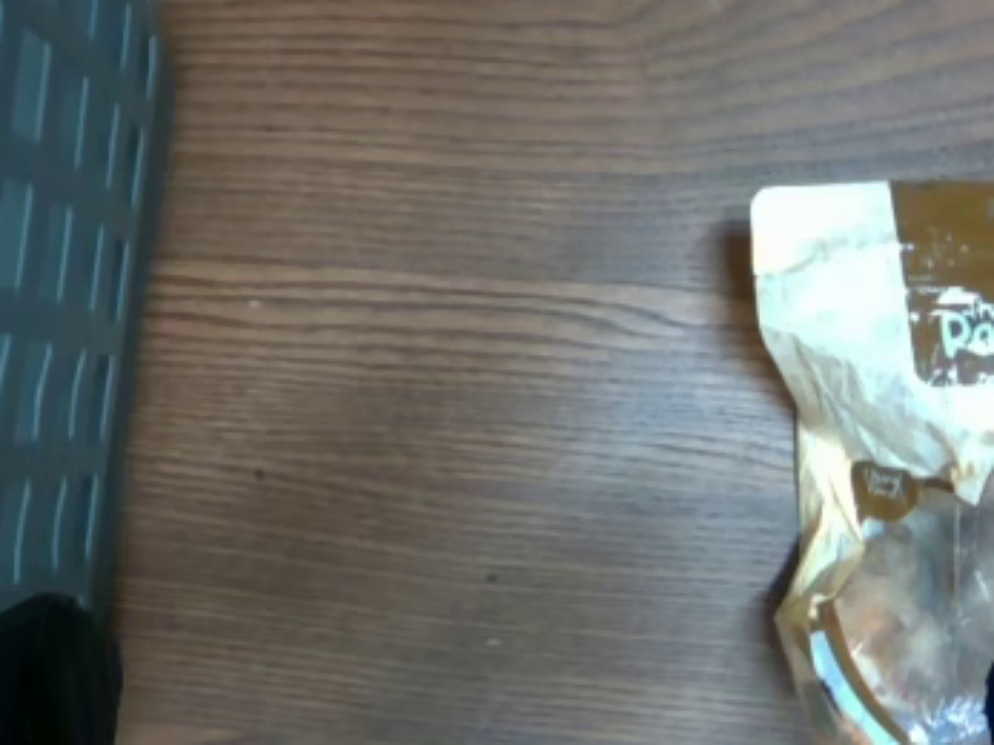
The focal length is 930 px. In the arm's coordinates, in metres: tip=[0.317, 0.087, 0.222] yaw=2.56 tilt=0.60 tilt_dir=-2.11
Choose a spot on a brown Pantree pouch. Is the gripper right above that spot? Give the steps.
Brown Pantree pouch: at (978, 308)
Spot straight below the gripper: (561, 517)
Gap right in the image ~ 0.122 m
Gap up in the image ~ 0.065 m
Image right, in the arm's axes = (cos(yaw), sin(yaw)) = (cos(2.56), sin(2.56)) = (-0.836, 0.549)
Image up, in the arm's axes = (-sin(yaw), cos(yaw)) = (-0.549, -0.836)
Move = gap right * image right + gap up * image up = 0.122 * (-0.836, 0.549) + 0.065 * (-0.549, -0.836) = (-0.138, 0.013) m
Goal = tip + move = (0.317, 0.087) + (-0.138, 0.013) = (0.179, 0.100) m
Distance to move = sqrt((-0.138)**2 + 0.013**2) = 0.139 m
Lined up (within 0.02 m)? 0.139 >= 0.02, so no
